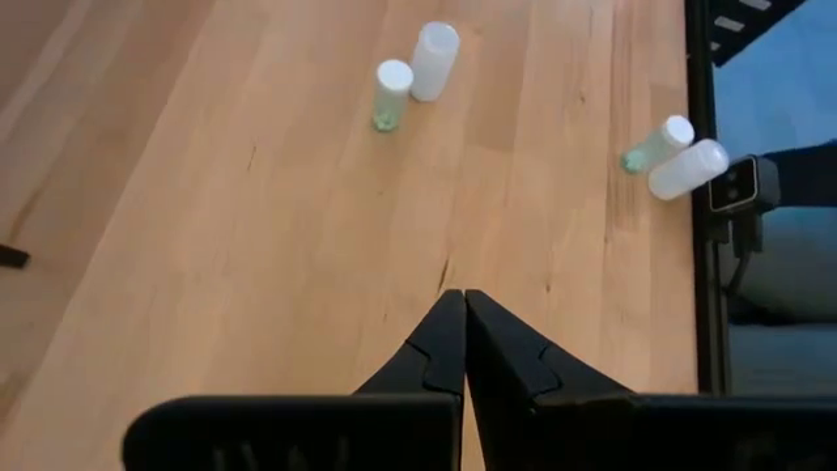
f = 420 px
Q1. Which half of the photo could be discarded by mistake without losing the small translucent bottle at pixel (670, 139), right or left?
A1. left

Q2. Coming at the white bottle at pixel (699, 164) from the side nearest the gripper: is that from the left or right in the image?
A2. left

